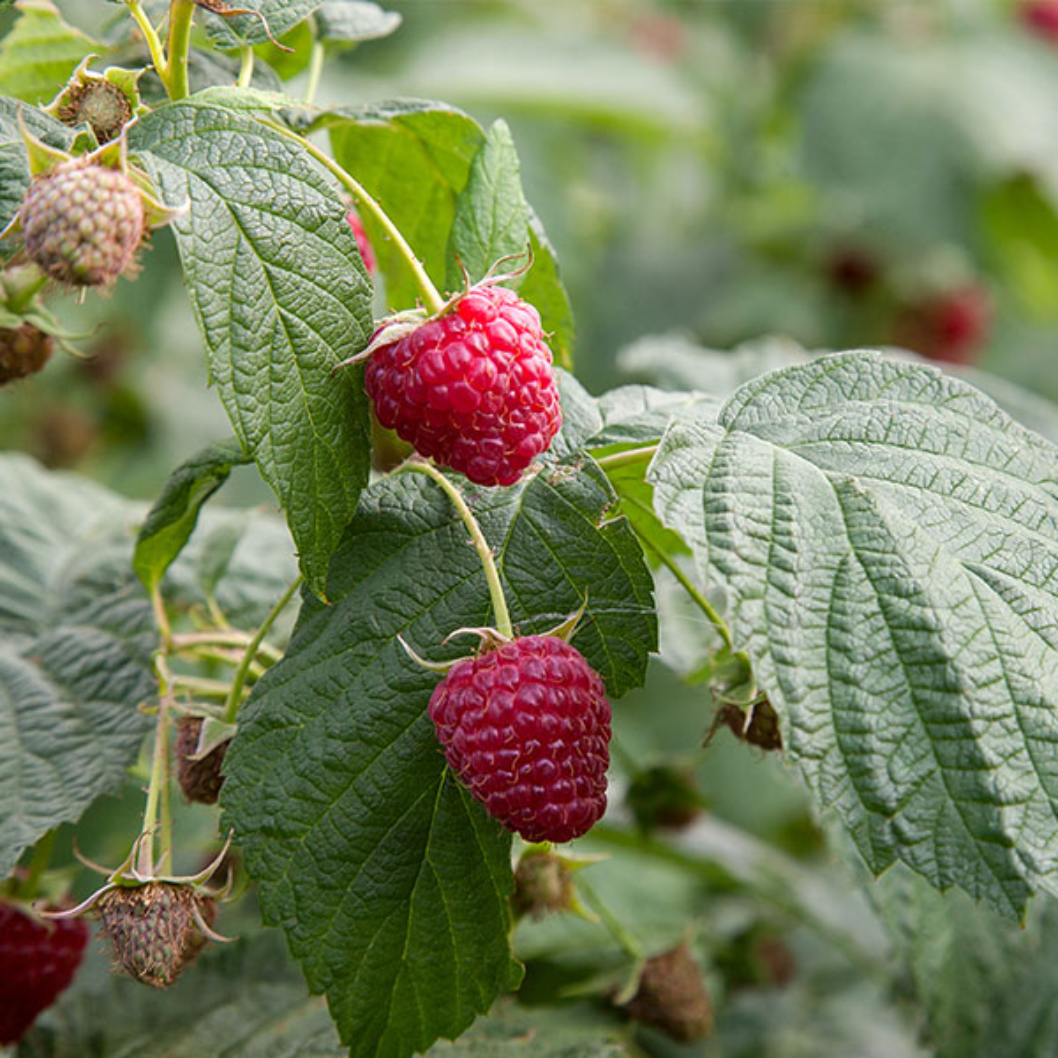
Query: If you measured straight from the red raspberry near (529, 736) to the plant stem near (376, 214) with a ruler, what would you get (centimetres)?
Result: Best guess: 6.3 cm.
Query: Tell me the width of the red raspberry near (529, 736) in the real world. [centimetres]
Result: Around 1.9 cm across.
Query: how wide would u say the pale green unripe raspberry near (81, 223) is
[centimetres]
Result: About 1.3 cm, judging by the image.
Query: How far from the camera would you say the green leaf near (378, 750) is (centimetres)?
Result: Estimated at 23.5 cm.
